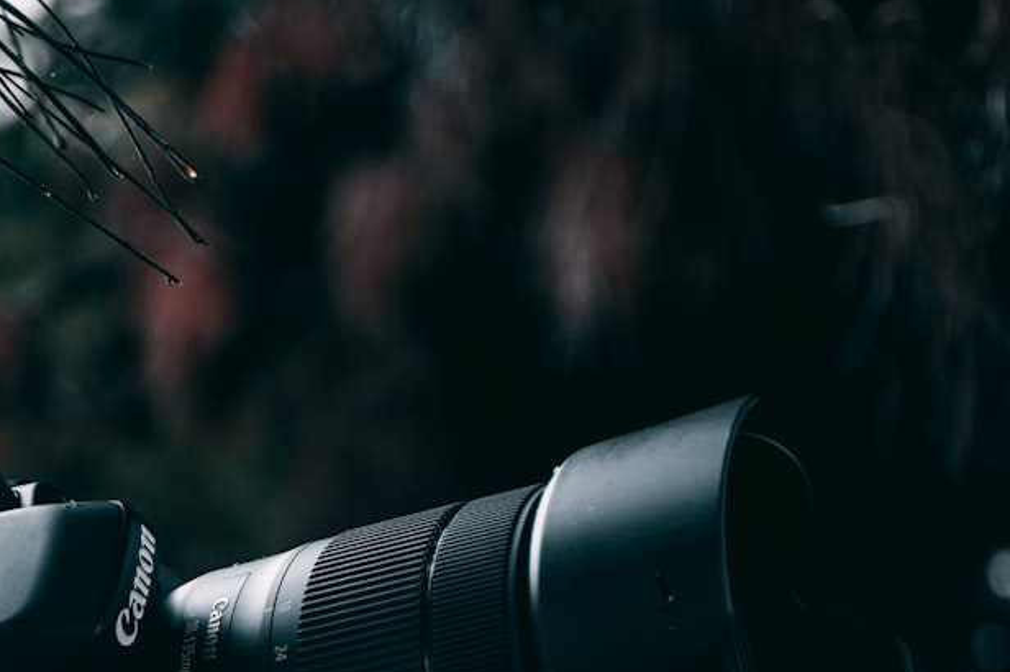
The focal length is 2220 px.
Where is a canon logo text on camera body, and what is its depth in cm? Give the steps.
Pixel: (136, 590)
Edges: (125, 644), (148, 528)
Size in pixels = √((148 − 125)² + (644 − 528)²) = 118 px
Physical size ≈ 2.4 cm
Distance = focal length × physical size / size in pixels = 2220 × 2.4 / 118 = 45.2 cm
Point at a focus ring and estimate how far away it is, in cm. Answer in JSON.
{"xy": [477, 648], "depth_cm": 43.1}
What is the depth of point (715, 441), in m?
0.412
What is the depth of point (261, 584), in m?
0.468
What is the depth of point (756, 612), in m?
0.466
